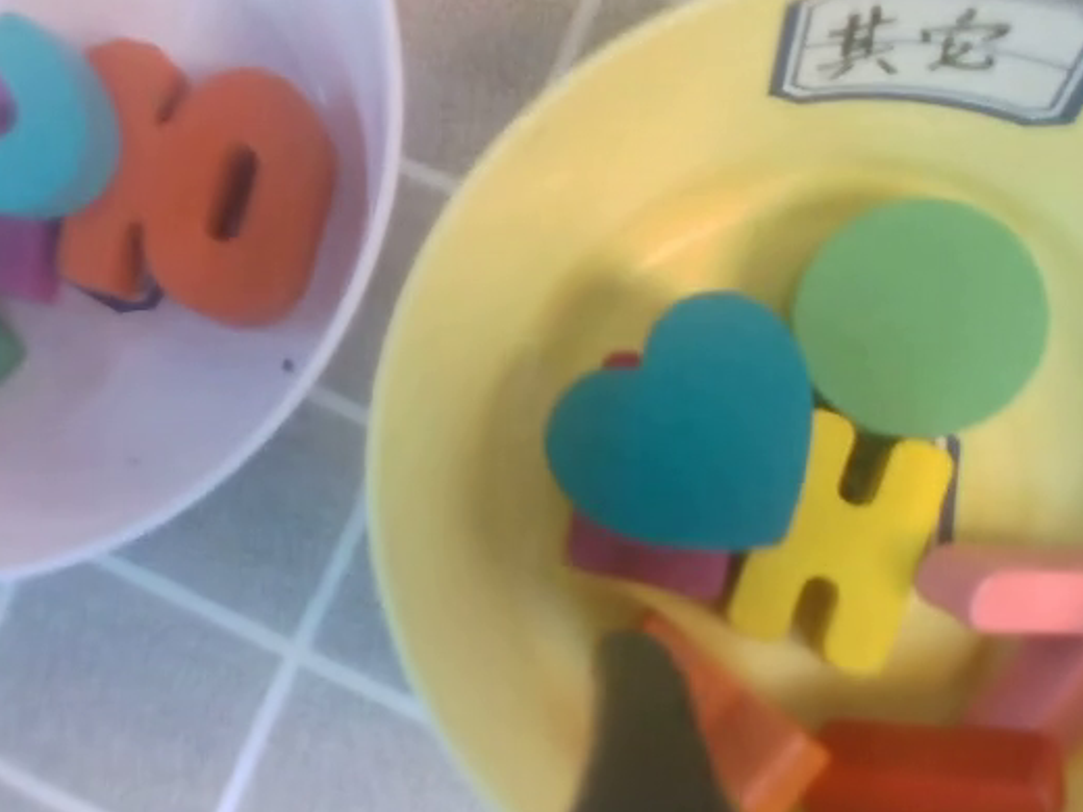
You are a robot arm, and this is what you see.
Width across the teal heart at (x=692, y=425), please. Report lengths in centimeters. 3.3
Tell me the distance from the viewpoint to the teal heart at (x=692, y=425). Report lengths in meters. 0.168
